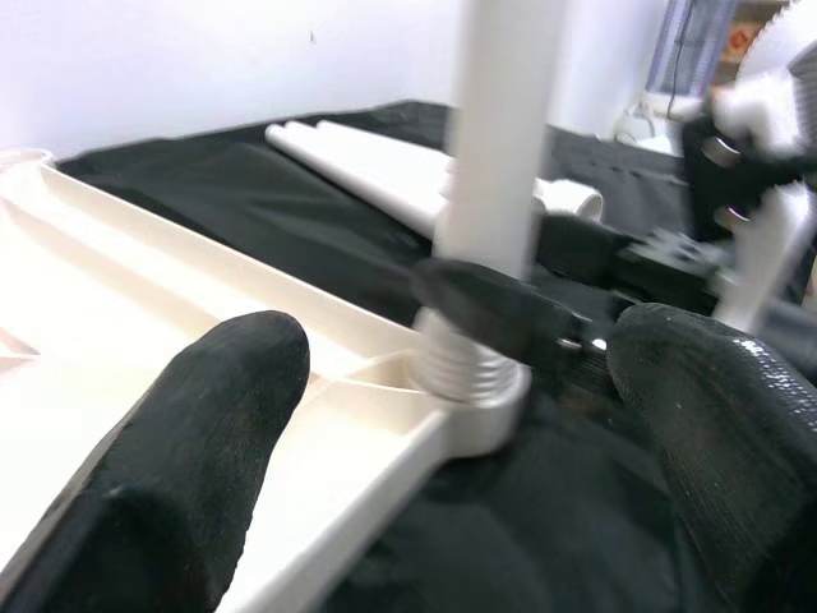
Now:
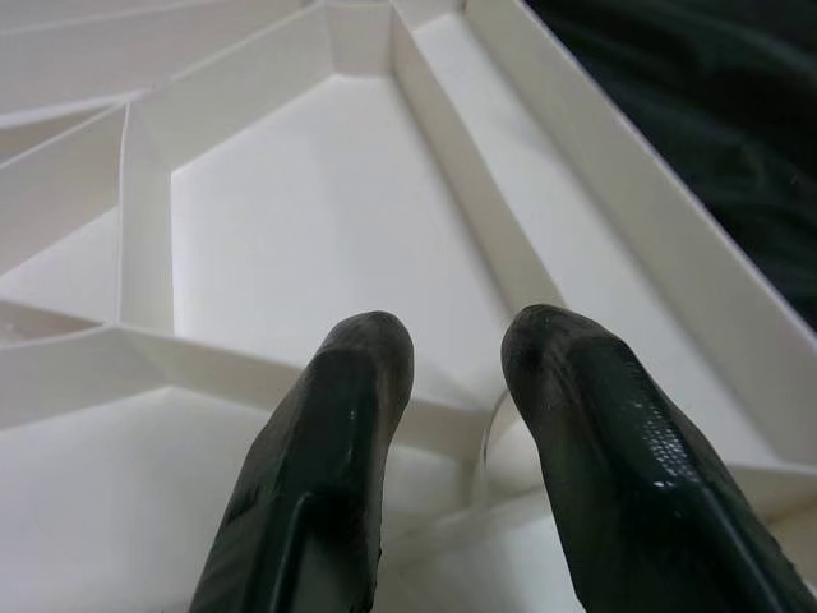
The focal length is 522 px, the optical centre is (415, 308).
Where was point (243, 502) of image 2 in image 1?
on the gripper
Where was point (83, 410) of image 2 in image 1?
out of view
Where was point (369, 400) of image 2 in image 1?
on the gripper
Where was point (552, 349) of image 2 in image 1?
on the gripper
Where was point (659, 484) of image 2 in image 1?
on the gripper
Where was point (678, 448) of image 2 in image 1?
on the gripper
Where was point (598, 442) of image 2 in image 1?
on the gripper
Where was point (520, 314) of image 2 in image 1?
on the gripper
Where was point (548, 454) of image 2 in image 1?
on the gripper
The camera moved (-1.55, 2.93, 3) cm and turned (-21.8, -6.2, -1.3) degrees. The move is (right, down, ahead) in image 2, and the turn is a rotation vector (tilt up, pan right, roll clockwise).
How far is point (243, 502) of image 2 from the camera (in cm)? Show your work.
In image 1: it moves with the camera, so can't triangulate
Depth: about 6.2 cm
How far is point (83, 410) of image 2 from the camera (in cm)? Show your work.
In image 1: out of view, so can't triangulate
Depth: about 15.5 cm
